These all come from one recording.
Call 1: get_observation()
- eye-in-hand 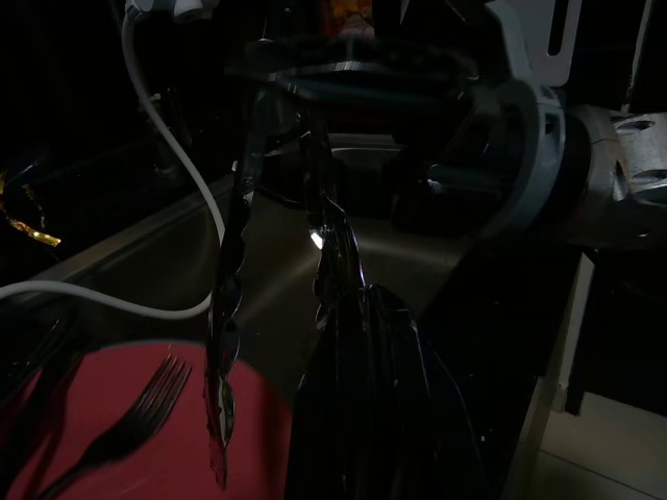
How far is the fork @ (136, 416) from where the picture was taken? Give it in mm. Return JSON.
{"answer_mm": 196}

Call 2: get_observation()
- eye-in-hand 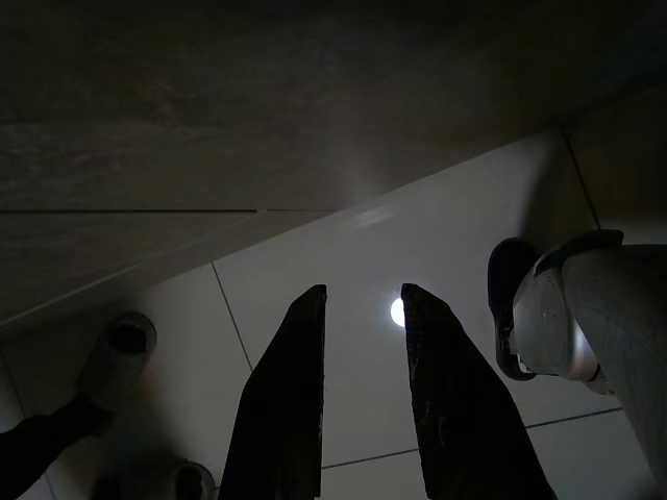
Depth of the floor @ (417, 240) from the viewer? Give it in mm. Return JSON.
{"answer_mm": 619}

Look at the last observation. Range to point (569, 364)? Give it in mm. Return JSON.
{"answer_mm": 252}

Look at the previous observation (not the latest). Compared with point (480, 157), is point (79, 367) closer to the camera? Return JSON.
{"answer": false}

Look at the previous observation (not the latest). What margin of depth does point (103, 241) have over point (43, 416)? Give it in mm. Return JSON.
{"answer_mm": 283}

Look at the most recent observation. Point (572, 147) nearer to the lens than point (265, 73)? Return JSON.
{"answer": false}

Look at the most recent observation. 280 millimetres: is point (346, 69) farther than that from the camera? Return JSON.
{"answer": false}

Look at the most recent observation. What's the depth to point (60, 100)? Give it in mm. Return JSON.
{"answer_mm": 89}

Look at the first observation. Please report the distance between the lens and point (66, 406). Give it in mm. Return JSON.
{"answer_mm": 202}

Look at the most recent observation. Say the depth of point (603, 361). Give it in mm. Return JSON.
{"answer_mm": 203}

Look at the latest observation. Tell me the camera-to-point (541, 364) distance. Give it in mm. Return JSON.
{"answer_mm": 299}

